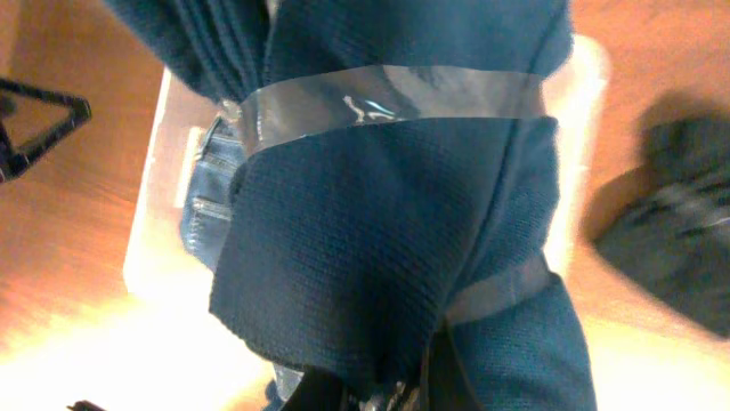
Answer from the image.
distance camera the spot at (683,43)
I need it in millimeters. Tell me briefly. Seen from the camera, the spot at (683,43) lies at a depth of 345 mm.
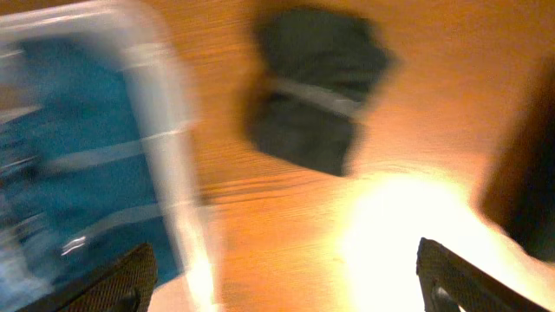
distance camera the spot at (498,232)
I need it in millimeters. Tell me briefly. Seen from the camera, the spot at (498,232) lies at a depth of 357 mm.
